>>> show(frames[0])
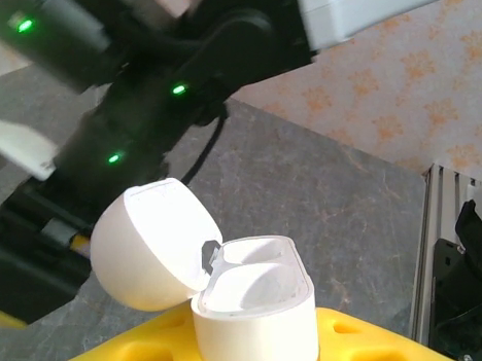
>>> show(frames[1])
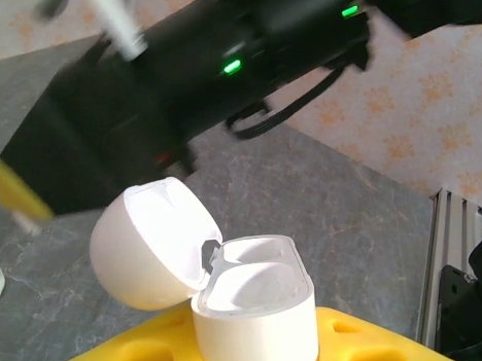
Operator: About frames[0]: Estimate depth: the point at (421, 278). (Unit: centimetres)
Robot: 51
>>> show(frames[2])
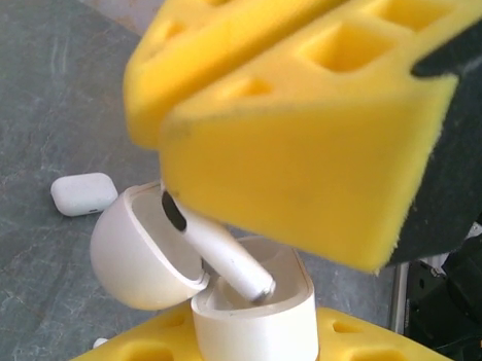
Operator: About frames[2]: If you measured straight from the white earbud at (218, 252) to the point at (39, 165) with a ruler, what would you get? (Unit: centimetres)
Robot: 42
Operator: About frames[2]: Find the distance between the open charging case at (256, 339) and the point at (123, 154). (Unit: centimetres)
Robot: 45
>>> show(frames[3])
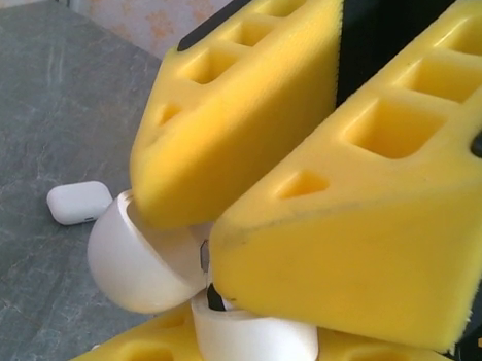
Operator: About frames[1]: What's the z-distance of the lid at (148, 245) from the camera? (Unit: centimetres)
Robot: 6
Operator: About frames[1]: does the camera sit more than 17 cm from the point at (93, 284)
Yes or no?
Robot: Yes.
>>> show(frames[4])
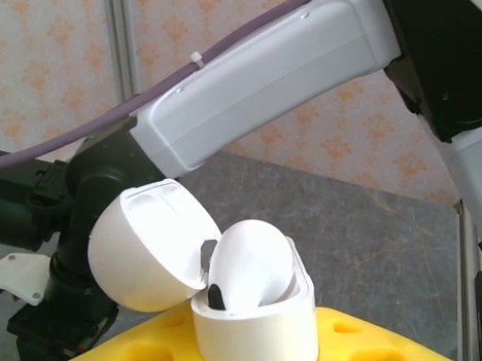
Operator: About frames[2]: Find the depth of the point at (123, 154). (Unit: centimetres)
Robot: 49
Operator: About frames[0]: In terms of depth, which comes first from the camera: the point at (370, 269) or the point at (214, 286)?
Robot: point at (214, 286)
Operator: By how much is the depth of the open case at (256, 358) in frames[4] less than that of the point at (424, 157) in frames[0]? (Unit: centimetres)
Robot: 67
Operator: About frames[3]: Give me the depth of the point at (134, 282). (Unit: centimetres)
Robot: 6
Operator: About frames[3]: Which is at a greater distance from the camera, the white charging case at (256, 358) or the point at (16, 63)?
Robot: point at (16, 63)
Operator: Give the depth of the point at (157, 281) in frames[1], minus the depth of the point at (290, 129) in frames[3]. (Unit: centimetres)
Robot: -3
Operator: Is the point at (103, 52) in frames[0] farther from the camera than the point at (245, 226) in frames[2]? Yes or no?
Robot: Yes.
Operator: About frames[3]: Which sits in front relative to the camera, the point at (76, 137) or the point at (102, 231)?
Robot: point at (102, 231)
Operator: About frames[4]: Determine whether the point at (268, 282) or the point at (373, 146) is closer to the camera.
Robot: point at (268, 282)
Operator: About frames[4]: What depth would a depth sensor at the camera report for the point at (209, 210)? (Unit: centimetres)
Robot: 66
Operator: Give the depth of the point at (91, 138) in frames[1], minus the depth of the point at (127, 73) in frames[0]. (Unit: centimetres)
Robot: -7
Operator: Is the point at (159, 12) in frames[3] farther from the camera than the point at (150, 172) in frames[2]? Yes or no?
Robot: Yes.
